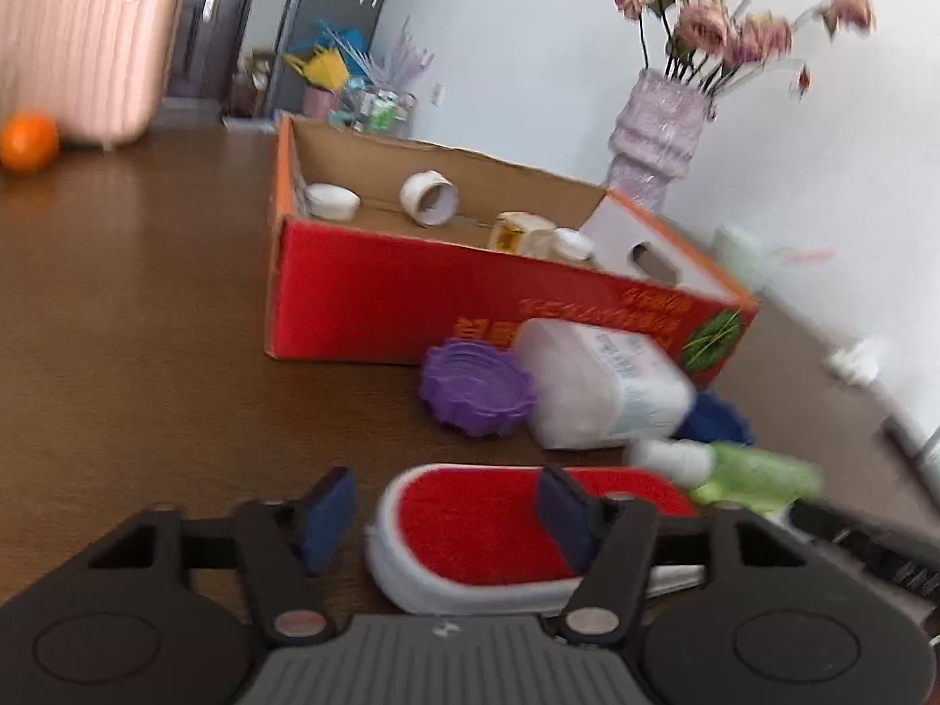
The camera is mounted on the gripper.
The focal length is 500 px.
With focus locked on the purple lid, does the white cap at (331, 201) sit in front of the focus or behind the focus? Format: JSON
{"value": "behind the focus"}
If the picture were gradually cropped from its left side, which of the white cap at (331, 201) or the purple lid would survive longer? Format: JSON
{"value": "the purple lid"}
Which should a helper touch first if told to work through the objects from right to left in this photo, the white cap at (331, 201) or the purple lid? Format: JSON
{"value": "the purple lid"}
